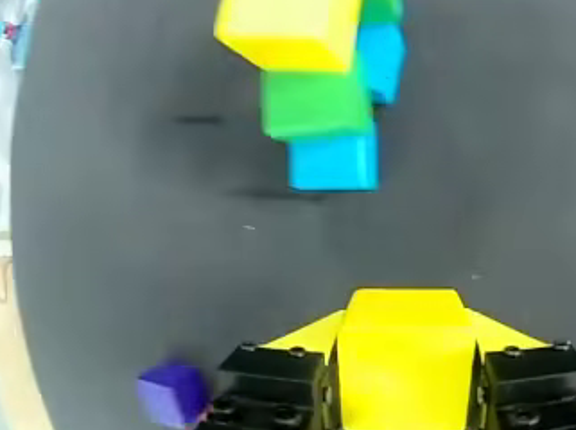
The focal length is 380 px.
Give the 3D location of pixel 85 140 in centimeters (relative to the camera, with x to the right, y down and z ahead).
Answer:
(-15.4, -4.7, 24.7)

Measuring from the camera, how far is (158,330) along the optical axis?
0.762 ft

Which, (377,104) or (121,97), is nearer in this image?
(377,104)

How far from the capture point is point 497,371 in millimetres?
63

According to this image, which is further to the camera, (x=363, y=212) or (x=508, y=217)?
(x=363, y=212)

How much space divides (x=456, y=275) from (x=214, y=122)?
0.481 feet

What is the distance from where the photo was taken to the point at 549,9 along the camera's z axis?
12.8 cm

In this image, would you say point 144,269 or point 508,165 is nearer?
point 508,165

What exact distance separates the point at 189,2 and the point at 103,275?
0.619 ft

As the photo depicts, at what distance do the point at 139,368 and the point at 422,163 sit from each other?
0.237m

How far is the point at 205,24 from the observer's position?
200 millimetres

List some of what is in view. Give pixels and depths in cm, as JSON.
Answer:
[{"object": "yellow cube", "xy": [404, 396], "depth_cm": 7.9}]

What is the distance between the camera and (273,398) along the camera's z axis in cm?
7.2

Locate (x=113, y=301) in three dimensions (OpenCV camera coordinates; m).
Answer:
(-0.129, 0.063, 0.248)

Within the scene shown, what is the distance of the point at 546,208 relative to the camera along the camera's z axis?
0.459ft

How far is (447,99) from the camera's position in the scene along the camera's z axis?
0.502 ft

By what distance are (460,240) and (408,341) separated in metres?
0.094

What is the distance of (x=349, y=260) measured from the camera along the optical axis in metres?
0.178
